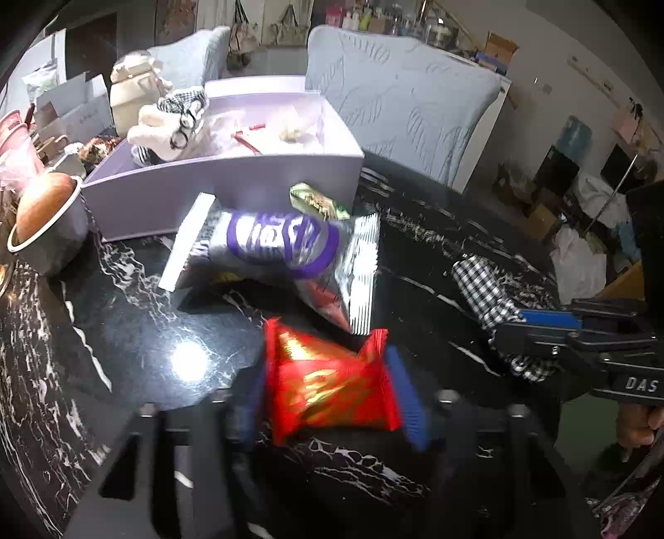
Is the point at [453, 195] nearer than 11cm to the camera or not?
no
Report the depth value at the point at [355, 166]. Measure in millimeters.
Somewhere near 160mm.
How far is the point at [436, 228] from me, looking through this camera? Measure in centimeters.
It's roughly 21.6cm from the lens.
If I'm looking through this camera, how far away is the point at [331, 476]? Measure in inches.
It's about 3.7in away.
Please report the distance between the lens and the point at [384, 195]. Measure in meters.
It's about 0.234m away.
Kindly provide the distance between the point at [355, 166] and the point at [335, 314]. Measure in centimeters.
Best guess: 10.3cm.
